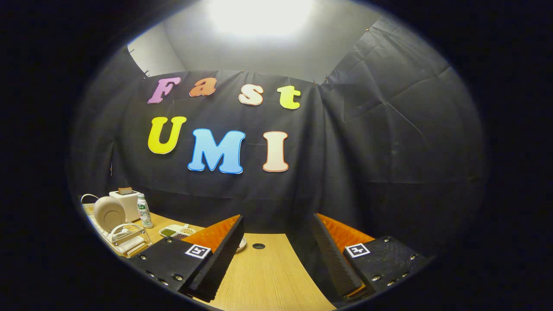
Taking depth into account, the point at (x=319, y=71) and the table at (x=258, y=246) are 1622 mm apart.
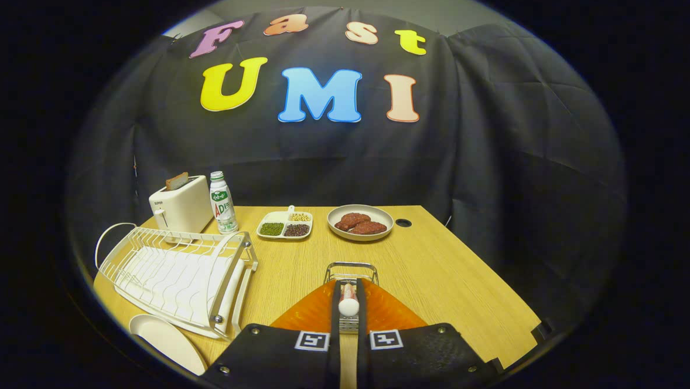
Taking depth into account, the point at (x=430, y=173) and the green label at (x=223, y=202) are 897 mm apart.
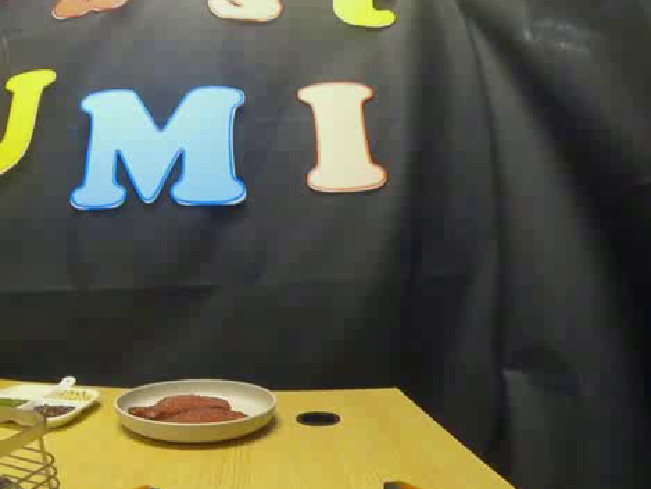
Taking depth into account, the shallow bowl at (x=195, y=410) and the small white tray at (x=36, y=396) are 241 mm apart.
